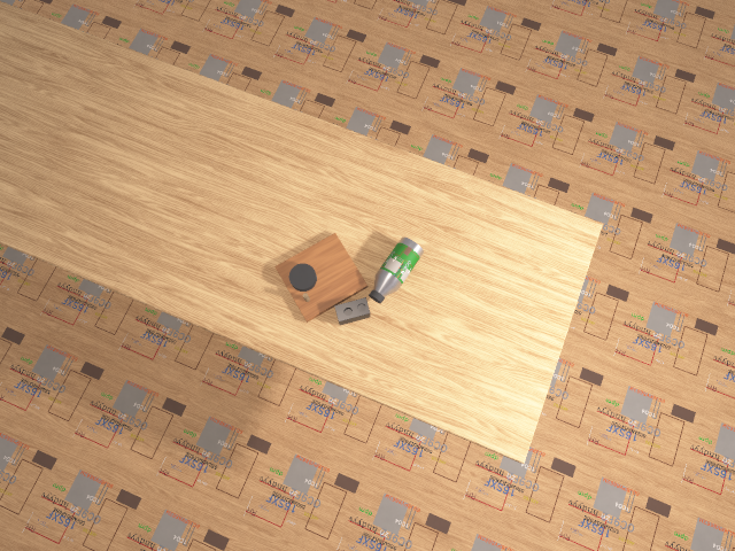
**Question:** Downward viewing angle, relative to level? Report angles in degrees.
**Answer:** about 74 degrees

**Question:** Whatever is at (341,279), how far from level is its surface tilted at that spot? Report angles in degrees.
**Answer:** about 0 degrees

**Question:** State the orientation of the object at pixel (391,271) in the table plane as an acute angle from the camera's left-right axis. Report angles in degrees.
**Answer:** about 56 degrees

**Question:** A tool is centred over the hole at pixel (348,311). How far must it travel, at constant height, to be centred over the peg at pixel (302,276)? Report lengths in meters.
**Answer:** about 0.117 m

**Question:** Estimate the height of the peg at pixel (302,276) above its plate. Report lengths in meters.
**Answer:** about 0.020 m

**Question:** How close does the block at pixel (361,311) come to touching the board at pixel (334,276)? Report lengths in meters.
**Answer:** about 0.007 m

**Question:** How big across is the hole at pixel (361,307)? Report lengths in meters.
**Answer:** about 0.017 m

